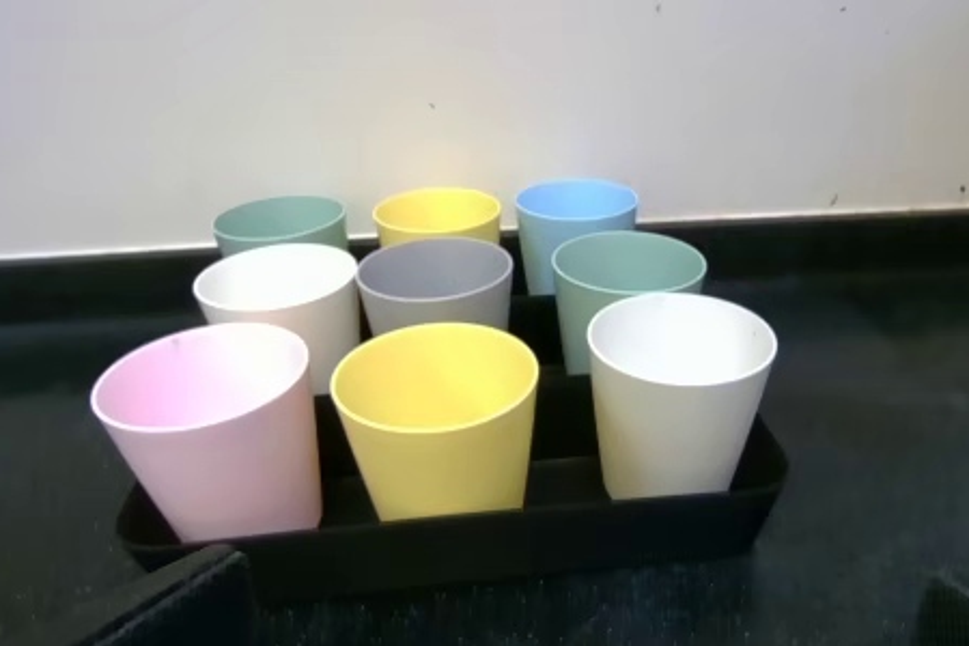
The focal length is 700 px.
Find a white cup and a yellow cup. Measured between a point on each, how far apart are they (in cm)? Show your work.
White cup: pixel (683, 347), depth ≈ 30.6 cm
Yellow cup: pixel (436, 386), depth ≈ 30.0 cm
Offset across the image ≈ 10.9 cm
Depth offset = 30.6 − 30.0 = 0.6 cm
Distance = √(offset across the image² + depth offset²) = √(10.9² + 0.6²) = 10.9 cm
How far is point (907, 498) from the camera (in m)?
0.324
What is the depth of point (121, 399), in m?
0.258
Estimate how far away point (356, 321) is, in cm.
34.4
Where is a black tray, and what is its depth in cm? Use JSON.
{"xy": [573, 530], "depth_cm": 27.0}
